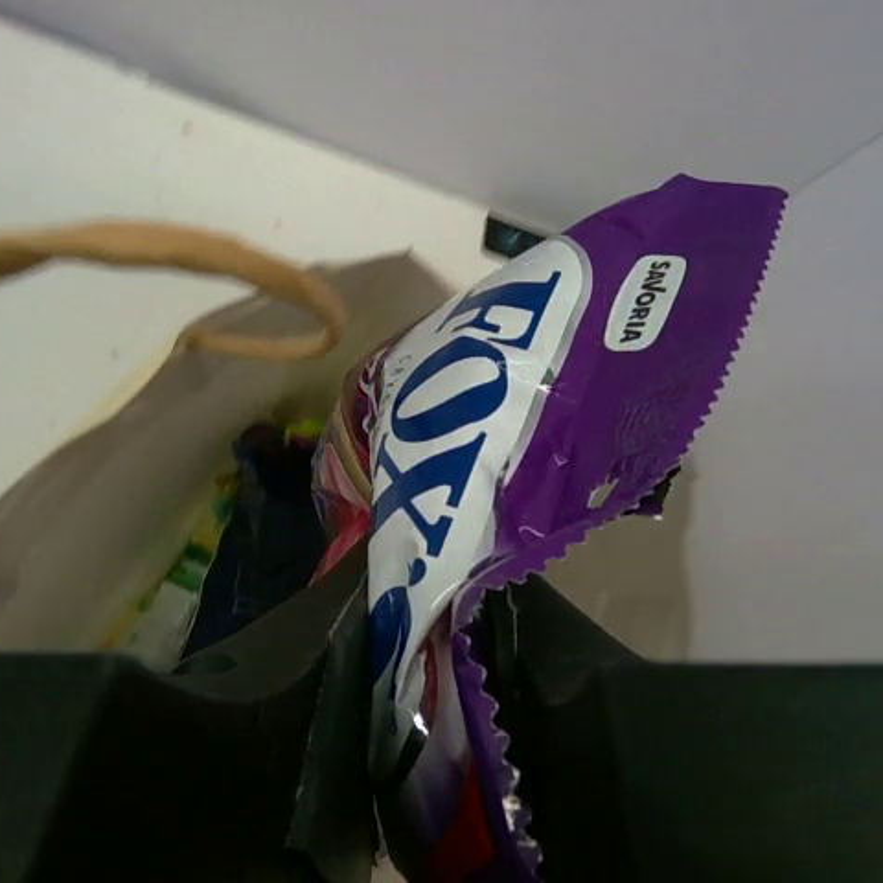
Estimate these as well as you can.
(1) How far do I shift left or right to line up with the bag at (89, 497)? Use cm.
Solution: left by 9.5 centimeters
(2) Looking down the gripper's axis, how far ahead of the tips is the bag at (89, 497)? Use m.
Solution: 0.028 meters
